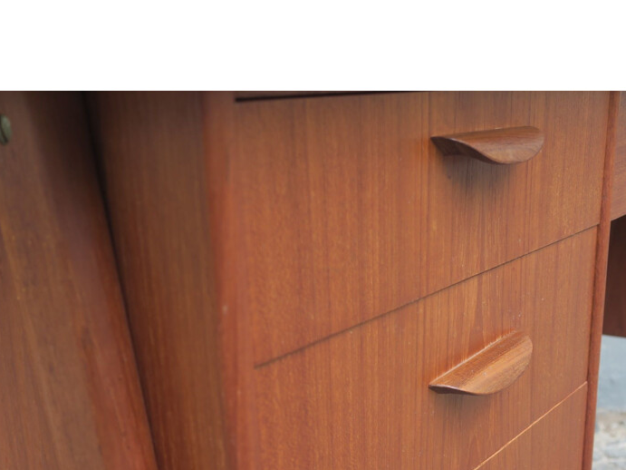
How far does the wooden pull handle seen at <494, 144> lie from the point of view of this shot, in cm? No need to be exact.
102 cm

